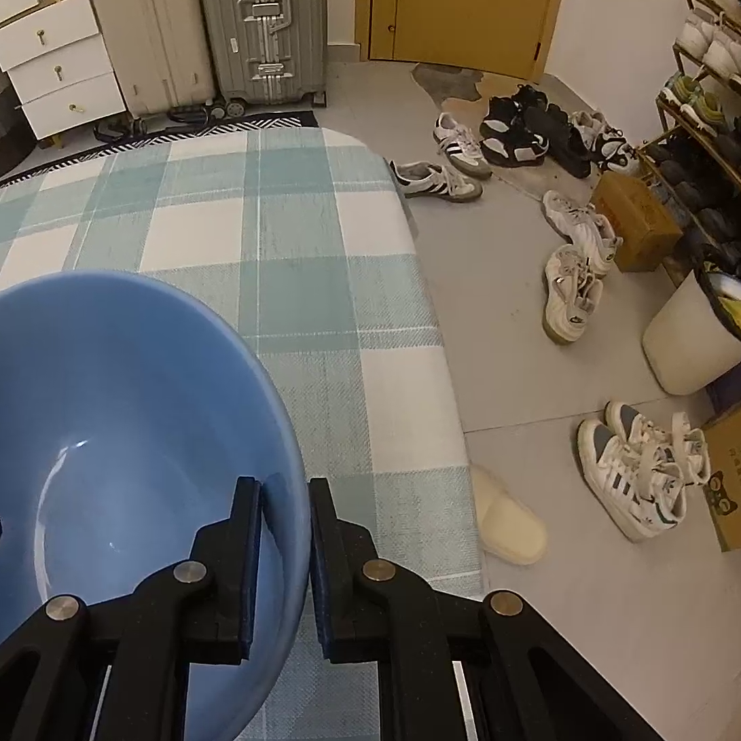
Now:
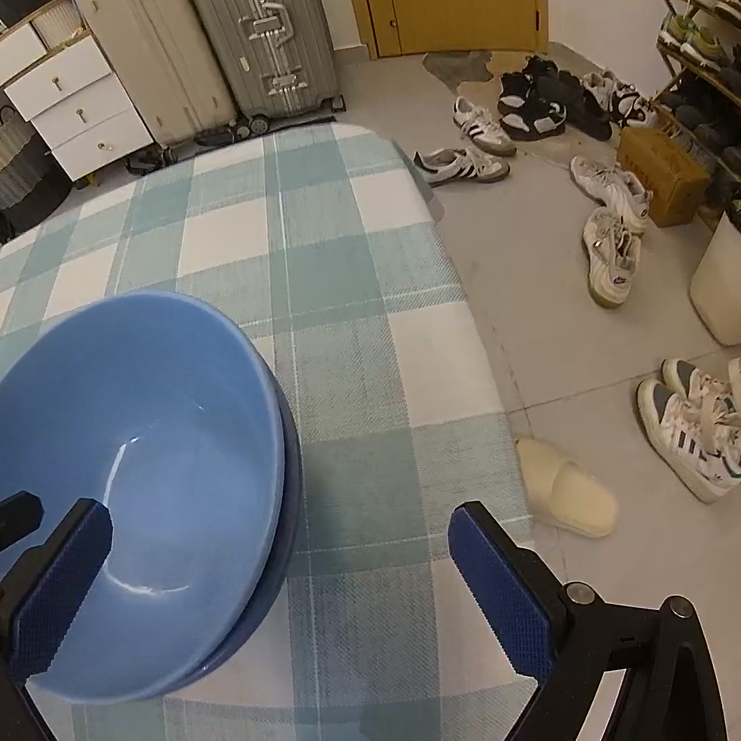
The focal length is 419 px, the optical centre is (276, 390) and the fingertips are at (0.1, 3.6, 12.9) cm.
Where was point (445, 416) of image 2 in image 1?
[409, 466]
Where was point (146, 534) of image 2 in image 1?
[89, 564]
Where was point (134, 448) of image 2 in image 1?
[77, 455]
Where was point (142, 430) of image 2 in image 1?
[89, 434]
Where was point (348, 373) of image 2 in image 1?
[312, 409]
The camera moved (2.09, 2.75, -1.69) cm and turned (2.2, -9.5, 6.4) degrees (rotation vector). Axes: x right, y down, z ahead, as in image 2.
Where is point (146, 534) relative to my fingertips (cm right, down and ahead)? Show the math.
In image 1: (89, 564)
Lens distortion: too large to triangulate
Depth by eye ≈ 21.9 cm
Right of the camera ≈ -7.4 cm
Down from the camera ≈ 8.1 cm
From the fingertips = (right, down, depth) - fingertips = (-7.4, 8.1, 21.9) - (0.1, 3.6, 12.9) = (-7.5, 4.5, 9.0) cm
If I closed now, would that point be between the fingertips? no
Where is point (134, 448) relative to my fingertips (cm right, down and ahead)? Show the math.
In image 1: (77, 455)
Lens distortion: too large to triangulate
Depth by eye ≈ 23.9 cm
Right of the camera ≈ -8.5 cm
Down from the camera ≈ 3.5 cm
From the fingertips = (right, down, depth) - fingertips = (-8.5, 3.5, 23.9) - (0.1, 3.6, 12.9) = (-8.6, -0.1, 11.0) cm
If I closed now, would that point be between the fingertips? no
